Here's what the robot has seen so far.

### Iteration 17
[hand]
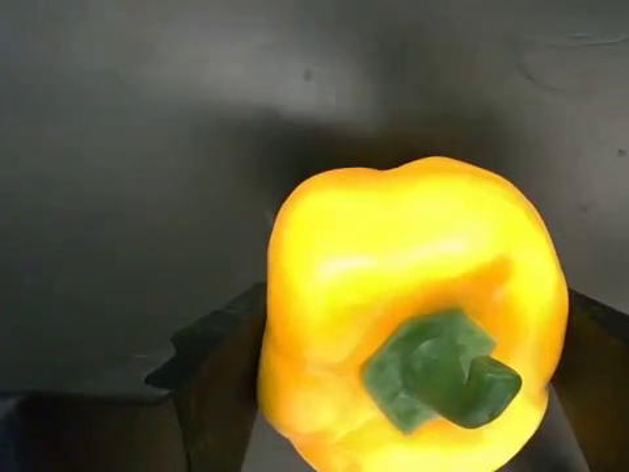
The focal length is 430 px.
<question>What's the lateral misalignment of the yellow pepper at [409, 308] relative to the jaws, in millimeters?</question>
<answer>left: 4</answer>

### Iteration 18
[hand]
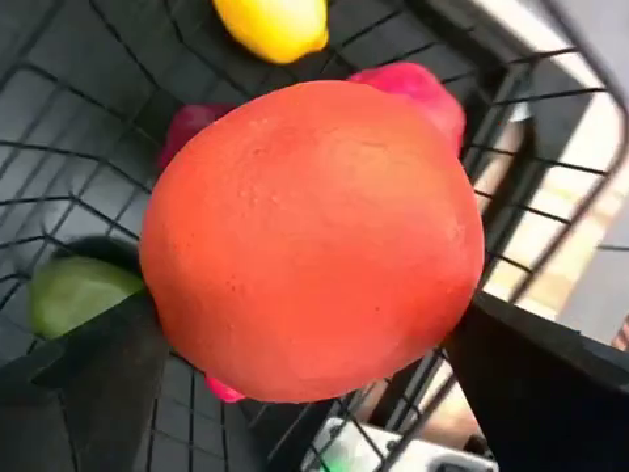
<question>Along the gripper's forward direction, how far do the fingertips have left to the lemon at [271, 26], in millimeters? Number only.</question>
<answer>158</answer>
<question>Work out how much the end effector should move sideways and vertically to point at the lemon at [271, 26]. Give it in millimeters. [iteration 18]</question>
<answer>left: 13, then up: 80</answer>
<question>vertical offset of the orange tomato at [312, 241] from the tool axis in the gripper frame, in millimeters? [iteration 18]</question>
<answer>up: 27</answer>
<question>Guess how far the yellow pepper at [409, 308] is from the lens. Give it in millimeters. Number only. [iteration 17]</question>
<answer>84</answer>
